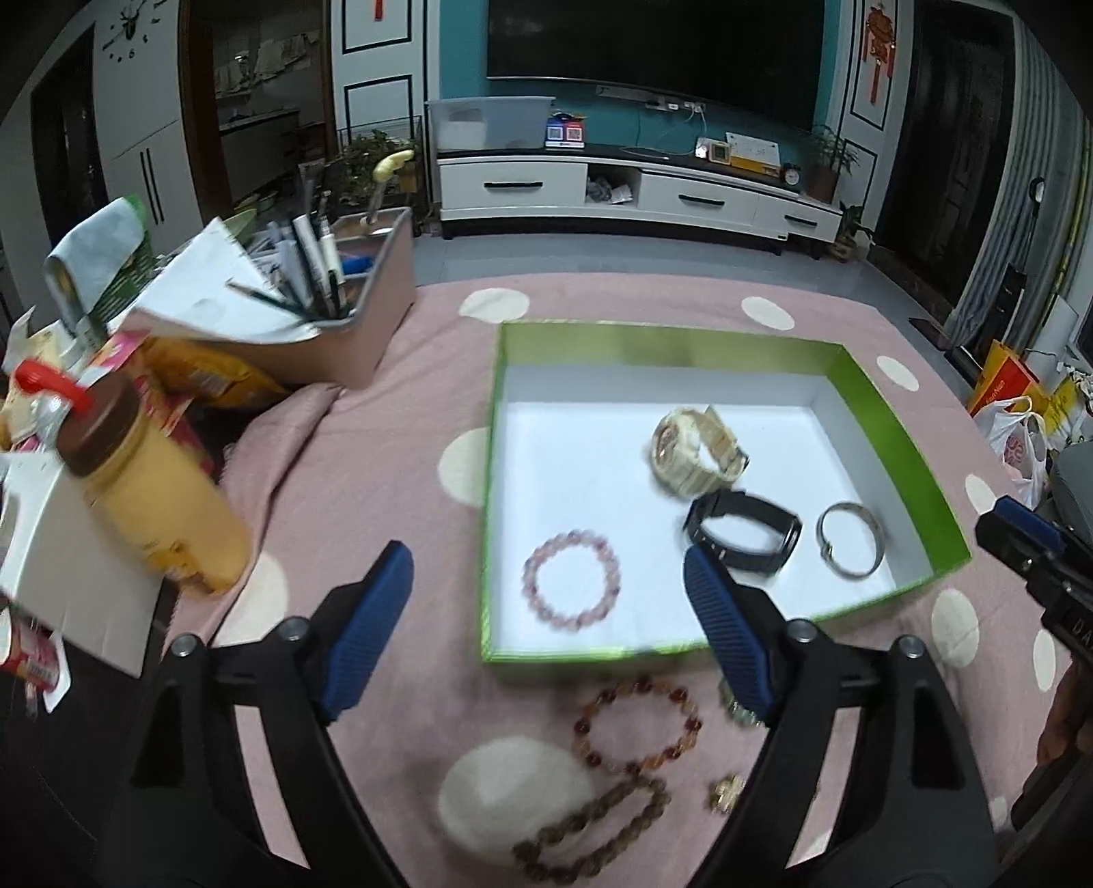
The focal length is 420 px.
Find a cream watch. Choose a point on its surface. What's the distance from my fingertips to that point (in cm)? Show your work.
Where the fingertips would meet: pixel (545, 542), depth ≈ 13.1 cm
Cream watch: pixel (694, 448), depth ≈ 24.2 cm
Forward = object depth - fingertip depth = 24.2 - 13.1 = 11.1 cm
Right of the fingertips ≈ 8.9 cm
Down from the fingertips ≈ -2.6 cm
Distance = √(forward² + right² + down²) = √(11.1² + 8.9² + (-2.6)²) = 14.5 cm
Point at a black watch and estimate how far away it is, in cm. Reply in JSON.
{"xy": [743, 531], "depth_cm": 24.4}
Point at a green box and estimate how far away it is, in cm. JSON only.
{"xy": [895, 424], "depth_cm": 22.1}
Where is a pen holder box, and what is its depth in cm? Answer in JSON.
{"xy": [328, 329], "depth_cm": 27.7}
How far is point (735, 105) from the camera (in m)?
1.422
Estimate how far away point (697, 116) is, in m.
1.516
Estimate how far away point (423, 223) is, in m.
1.667
